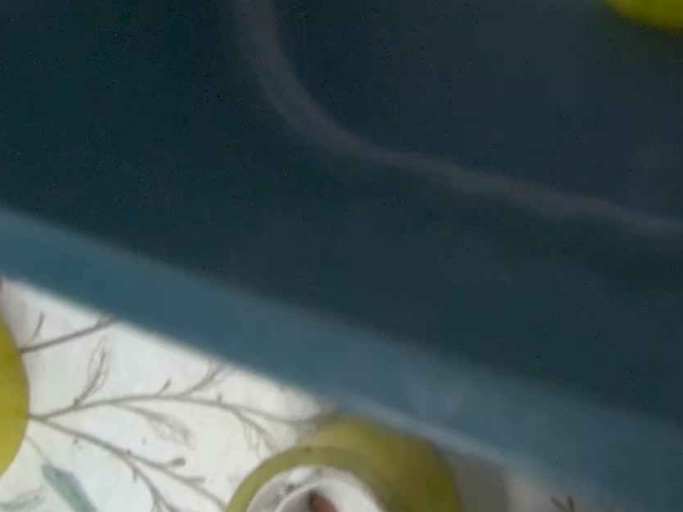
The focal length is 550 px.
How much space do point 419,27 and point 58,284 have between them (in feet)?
0.248

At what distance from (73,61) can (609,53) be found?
0.080 metres

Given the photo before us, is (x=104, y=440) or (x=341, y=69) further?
(x=104, y=440)

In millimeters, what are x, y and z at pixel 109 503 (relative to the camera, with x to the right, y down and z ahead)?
(-52, 55, 150)

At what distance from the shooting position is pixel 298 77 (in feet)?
0.375

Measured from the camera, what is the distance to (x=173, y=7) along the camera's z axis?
0.355 feet

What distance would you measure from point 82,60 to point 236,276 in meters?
0.058

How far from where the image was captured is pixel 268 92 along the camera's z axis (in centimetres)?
11.4

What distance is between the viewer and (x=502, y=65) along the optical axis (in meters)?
0.096

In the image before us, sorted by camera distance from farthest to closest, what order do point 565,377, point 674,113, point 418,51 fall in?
point 418,51
point 674,113
point 565,377

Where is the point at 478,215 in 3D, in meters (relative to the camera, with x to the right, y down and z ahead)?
(0.024, -0.007, 0.093)

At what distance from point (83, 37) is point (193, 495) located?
0.091 m

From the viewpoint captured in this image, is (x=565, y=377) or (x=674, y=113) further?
(x=674, y=113)

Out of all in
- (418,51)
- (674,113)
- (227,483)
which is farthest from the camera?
(227,483)

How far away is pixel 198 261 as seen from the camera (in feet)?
0.159

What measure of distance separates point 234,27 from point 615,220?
8.0 centimetres

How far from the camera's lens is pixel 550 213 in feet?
0.293

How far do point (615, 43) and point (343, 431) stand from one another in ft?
0.270

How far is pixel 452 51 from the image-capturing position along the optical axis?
10.0 centimetres

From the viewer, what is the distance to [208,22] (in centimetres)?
11.4

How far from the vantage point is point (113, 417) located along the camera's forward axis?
0.489 ft

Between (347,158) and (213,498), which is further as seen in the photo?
(213,498)

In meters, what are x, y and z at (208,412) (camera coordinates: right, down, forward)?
(-0.027, 0.033, 0.135)
